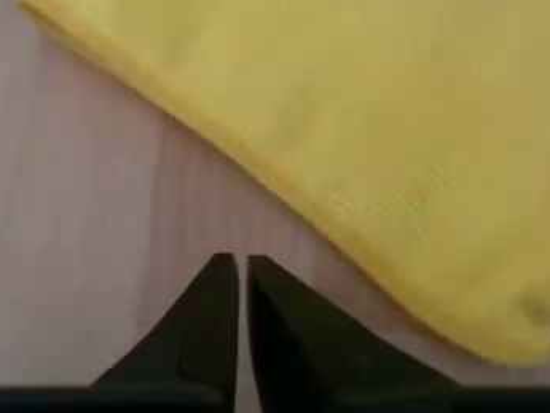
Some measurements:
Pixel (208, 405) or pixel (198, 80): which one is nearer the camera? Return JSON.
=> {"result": "pixel (208, 405)"}
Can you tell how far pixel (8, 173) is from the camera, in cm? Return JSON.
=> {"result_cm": 15.6}
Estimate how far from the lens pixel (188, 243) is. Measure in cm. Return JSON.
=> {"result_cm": 14.1}
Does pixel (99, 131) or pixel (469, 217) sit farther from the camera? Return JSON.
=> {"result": "pixel (99, 131)"}
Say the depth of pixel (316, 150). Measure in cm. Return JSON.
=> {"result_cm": 13.6}
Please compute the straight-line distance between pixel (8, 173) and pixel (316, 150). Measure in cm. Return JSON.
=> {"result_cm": 9.8}
